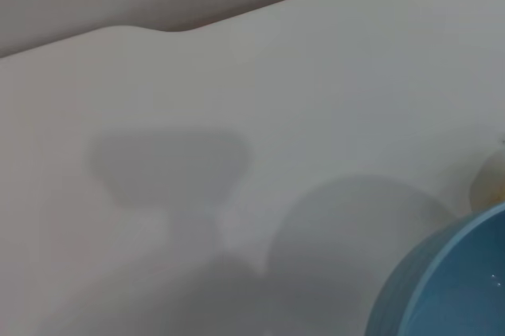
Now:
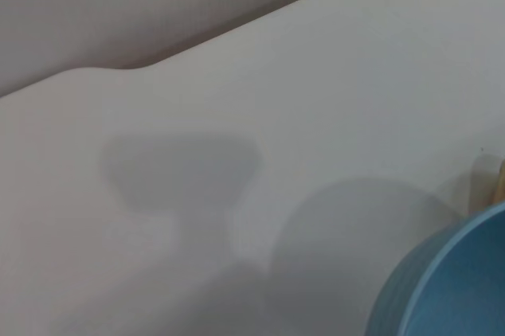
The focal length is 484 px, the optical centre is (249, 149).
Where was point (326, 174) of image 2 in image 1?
[353, 149]
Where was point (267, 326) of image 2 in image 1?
[286, 284]
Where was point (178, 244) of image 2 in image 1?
[205, 199]
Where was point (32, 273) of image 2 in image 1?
[63, 212]
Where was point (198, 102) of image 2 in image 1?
[234, 68]
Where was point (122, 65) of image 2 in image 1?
[160, 28]
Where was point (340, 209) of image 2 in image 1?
[364, 182]
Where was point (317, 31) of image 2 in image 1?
[353, 13]
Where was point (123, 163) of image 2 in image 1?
[157, 119]
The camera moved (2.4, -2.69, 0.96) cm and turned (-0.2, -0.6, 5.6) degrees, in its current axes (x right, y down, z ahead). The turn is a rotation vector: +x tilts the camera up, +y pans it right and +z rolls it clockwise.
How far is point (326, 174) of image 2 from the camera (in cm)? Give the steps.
In image 1: (353, 149)
Lens distortion: small
Without the rotation = (353, 149) rotated by (0.2, 0.6, -5.6) degrees = (358, 137)
Shift in y = 137 - 174 = -37 px
Pixels from centre = 137 - 149 = -12 px
Depth = (focal length · move down - pixels from centre · move ahead) / shift = (484 · (-2.69) - (-12) · 0.96) / (-37) = (-1301.96 - (-11.52)) / (-37) = -1290.44 / (-37) = 34.9 cm
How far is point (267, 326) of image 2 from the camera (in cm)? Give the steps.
In image 1: (286, 284)
Lens distortion: small
Without the rotation = (286, 284) rotated by (0.2, 0.6, -5.6) degrees = (304, 278)
Shift in y = 278 - 326 = -48 px
Pixels from centre = 278 - 149 = 129 px
Depth = (focal length · move down - pixels from centre · move ahead) / shift = (484 · (-2.69) - 129 · 0.96) / (-48) = (-1301.96 - 123.84) / (-48) = -1425.8 / (-48) = 29.7 cm
